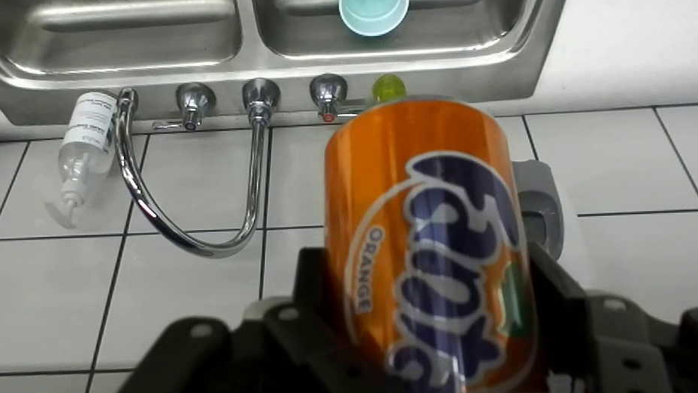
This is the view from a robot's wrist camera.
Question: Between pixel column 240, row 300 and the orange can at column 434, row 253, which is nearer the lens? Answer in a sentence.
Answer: Checking the orange can at column 434, row 253 against pixel column 240, row 300, the one with less depth is the orange can at column 434, row 253.

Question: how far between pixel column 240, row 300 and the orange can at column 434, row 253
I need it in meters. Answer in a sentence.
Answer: In the real scene, pixel column 240, row 300 and the orange can at column 434, row 253 are separated by 0.608 m, point to point.

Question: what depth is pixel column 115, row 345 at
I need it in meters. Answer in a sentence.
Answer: The camera is separated from pixel column 115, row 345 by 0.669 m.

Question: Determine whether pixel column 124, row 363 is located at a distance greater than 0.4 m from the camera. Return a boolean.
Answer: true

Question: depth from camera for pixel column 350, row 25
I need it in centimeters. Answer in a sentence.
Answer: The z-distance from the camera to pixel column 350, row 25 is 76.8 cm.

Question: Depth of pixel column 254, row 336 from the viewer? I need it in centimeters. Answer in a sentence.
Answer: Along the camera's viewing axis, pixel column 254, row 336 is 11.9 cm out.

